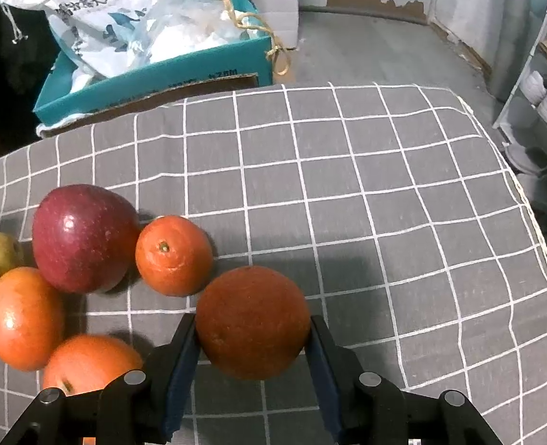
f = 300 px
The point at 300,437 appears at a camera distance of 0.127 m.
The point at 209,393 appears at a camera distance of 0.142 m.
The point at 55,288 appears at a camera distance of 0.136 m.
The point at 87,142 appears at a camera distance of 0.206 m.
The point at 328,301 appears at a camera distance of 0.167 m.
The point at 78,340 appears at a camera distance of 0.113 m.
